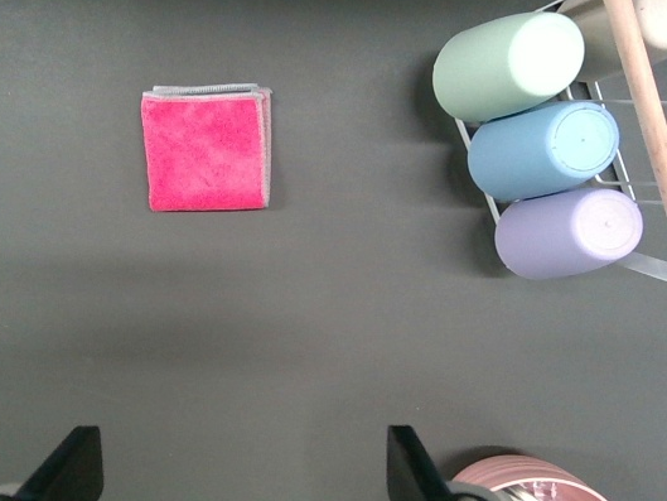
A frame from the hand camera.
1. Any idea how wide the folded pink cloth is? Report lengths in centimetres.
Roughly 13 centimetres.
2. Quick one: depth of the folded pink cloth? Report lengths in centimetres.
48 centimetres or so.
